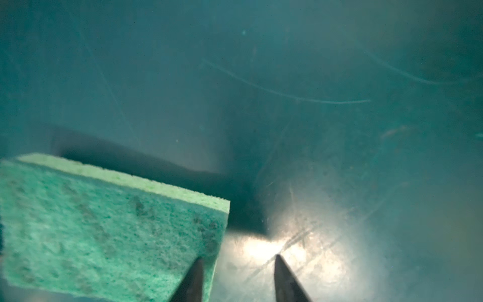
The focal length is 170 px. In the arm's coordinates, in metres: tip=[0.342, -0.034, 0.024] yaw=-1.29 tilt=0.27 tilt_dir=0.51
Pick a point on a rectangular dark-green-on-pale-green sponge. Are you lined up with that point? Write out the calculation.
Rectangular dark-green-on-pale-green sponge: pixel (106, 234)
Spot straight below the gripper: (240, 239)
Gap right in the picture ≈ -0.069 m
Gap up in the picture ≈ 0.016 m
Picture right, in the arm's axes = (cos(yaw), sin(yaw)) = (cos(-1.29), sin(-1.29)) = (0.277, -0.961)
Picture up, in the arm's axes = (-sin(yaw), cos(yaw)) = (0.961, 0.277)
Move = gap right · picture right + gap up · picture up = -0.069 · (0.277, -0.961) + 0.016 · (0.961, 0.277) = (-0.004, 0.071) m
Goal = tip + move = (0.342, -0.034) + (-0.004, 0.071) = (0.338, 0.037) m
Length of the move = √((-0.004)² + 0.071²) = 0.071 m
Lined up (within 0.02 m)? 0.071 ≥ 0.02, so no
